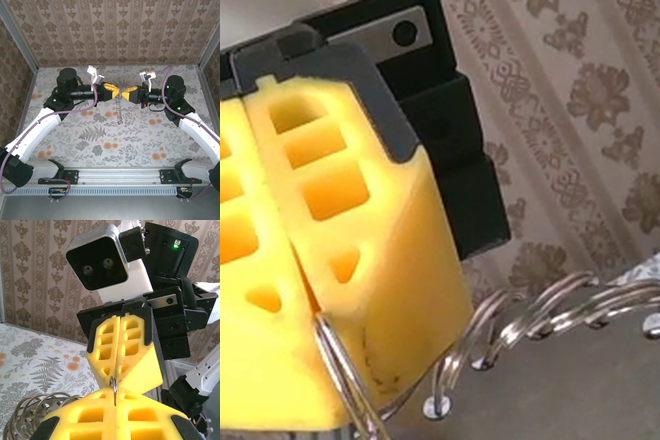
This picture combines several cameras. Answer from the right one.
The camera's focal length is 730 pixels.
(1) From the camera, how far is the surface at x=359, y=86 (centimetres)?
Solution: 13.2 cm
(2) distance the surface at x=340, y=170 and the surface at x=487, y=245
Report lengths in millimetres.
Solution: 74 mm
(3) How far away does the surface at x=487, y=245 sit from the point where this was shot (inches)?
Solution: 7.3 in
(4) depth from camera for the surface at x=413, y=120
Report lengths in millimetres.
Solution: 172 mm
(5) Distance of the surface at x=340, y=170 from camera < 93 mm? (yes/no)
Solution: no
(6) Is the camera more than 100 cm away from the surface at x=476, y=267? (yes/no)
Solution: no
